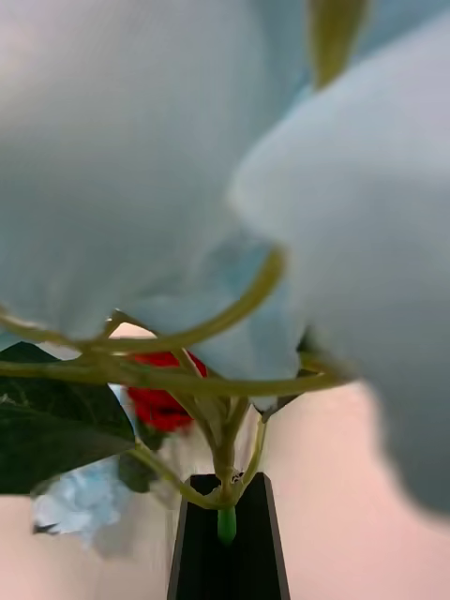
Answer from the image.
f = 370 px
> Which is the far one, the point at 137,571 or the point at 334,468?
the point at 137,571
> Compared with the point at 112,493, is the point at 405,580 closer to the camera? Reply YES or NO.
YES
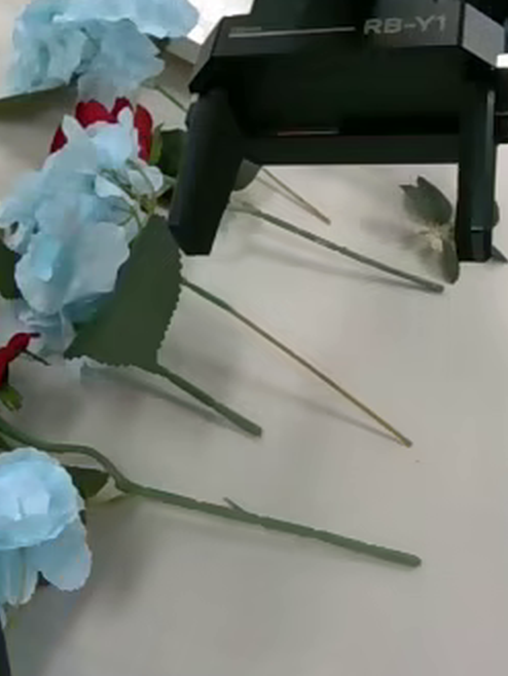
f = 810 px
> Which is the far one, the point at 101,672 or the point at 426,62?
the point at 101,672
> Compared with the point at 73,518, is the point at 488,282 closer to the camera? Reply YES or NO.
NO
